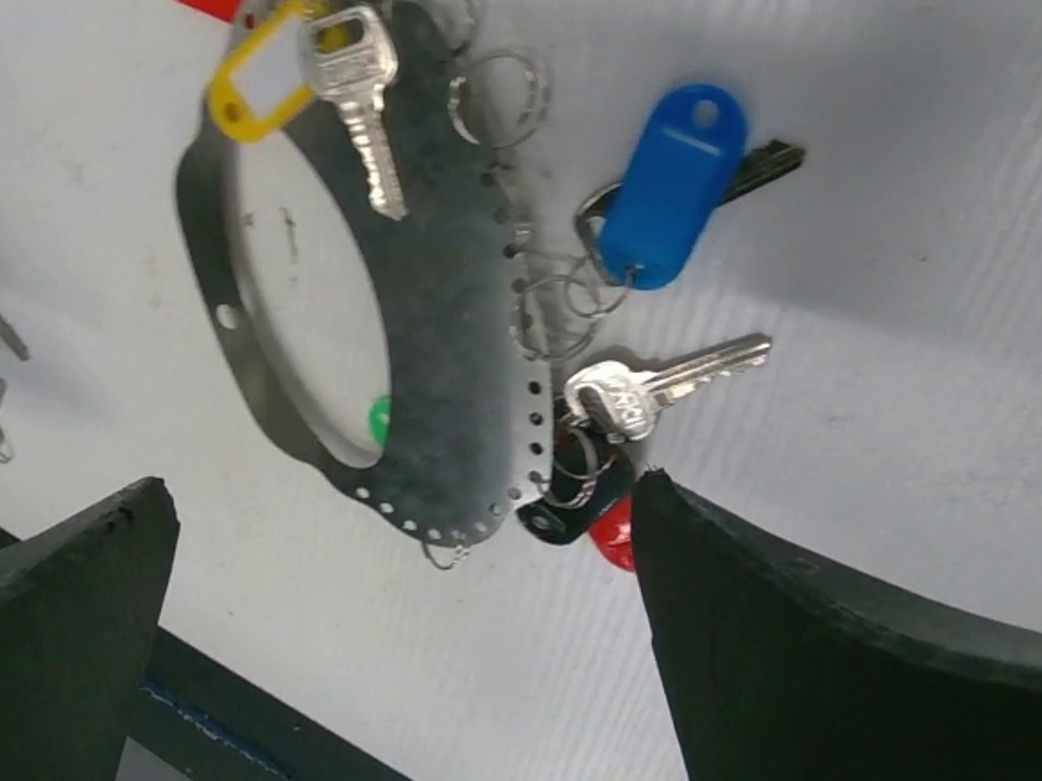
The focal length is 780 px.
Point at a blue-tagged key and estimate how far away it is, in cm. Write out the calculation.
Pixel: (688, 153)
Edges: (626, 278), (720, 90)
Size in the image = sqrt((720 - 626)^2 + (278 - 90)^2) = 210 px
Actual size ≈ 4.6 cm
Depth = focal length * actual size / size in the image = 780 * 4.6 / 210 = 17.1 cm
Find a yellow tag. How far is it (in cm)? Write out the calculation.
Pixel: (262, 95)
Edges: (246, 41), (309, 104)
Size in the image = sqrt((309 - 246)^2 + (104 - 41)^2) = 89 px
Actual size ≈ 2.4 cm
Depth = focal length * actual size / size in the image = 780 * 2.4 / 89 = 21.0 cm
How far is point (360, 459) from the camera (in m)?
0.267
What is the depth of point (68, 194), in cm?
28.3
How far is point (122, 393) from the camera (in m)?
0.320
